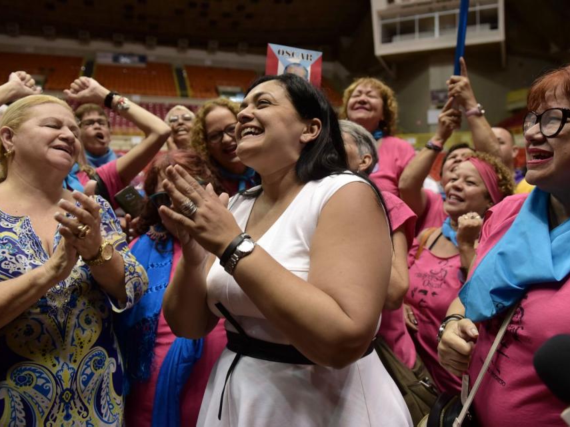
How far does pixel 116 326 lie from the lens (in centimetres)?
177

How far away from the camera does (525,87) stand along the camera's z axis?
39.5 feet

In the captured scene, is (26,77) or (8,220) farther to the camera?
(26,77)

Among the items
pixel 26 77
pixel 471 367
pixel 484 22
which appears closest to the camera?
pixel 471 367

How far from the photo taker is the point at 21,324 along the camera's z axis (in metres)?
1.41

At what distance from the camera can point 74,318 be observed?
1494mm

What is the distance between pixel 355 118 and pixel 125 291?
5.97 ft

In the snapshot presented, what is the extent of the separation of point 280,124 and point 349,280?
467 mm

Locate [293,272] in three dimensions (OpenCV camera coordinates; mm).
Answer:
(17, 127, 1039)

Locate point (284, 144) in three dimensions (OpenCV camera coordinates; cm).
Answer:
(0, -17, 123)

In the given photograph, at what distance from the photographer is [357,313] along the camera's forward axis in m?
0.94

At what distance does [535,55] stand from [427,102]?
10.0 feet

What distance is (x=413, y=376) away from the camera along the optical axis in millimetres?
1582

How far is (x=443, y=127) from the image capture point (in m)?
2.45

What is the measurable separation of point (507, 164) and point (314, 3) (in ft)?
35.4

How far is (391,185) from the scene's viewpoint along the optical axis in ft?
8.74

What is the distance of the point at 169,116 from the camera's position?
11.1 ft

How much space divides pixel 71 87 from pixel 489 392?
2.23 m

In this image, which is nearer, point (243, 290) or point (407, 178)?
point (243, 290)

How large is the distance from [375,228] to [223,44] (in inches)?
576

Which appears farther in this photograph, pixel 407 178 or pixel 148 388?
pixel 407 178

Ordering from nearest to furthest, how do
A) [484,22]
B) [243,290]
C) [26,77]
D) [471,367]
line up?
[243,290]
[471,367]
[26,77]
[484,22]

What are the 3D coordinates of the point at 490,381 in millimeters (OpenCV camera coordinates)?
(478, 391, 1126)
